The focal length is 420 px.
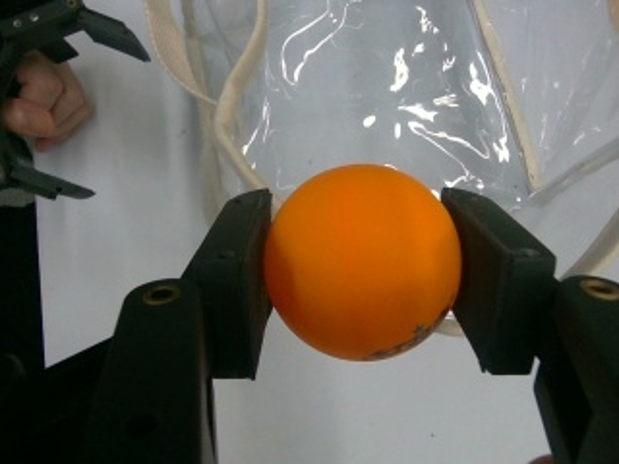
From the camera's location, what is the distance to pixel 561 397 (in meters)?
0.068

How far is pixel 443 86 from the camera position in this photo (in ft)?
1.116

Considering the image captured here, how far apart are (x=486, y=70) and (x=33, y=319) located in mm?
493

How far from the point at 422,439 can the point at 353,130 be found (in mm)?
244

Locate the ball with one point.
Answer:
(362,261)

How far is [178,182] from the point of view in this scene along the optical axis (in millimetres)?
351

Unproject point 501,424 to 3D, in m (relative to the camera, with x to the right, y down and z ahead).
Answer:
(0.141, 0.141, 0.299)

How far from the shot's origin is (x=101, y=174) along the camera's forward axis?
0.358 m

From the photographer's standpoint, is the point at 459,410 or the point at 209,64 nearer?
the point at 459,410

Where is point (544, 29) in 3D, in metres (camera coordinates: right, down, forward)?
(0.193, -0.166, 0.335)

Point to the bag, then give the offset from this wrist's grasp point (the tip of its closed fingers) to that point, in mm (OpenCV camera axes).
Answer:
(382, 87), offset (47, -128, 234)

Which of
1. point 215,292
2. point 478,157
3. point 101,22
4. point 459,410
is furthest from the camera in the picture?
point 478,157

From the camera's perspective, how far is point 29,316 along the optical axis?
0.440 meters

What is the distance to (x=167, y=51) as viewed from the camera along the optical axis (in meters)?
0.193

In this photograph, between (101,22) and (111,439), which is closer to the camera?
(111,439)

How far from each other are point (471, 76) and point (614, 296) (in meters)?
0.315

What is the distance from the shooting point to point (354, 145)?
34.2cm

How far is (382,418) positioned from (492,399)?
82mm

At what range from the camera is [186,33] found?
1.175ft
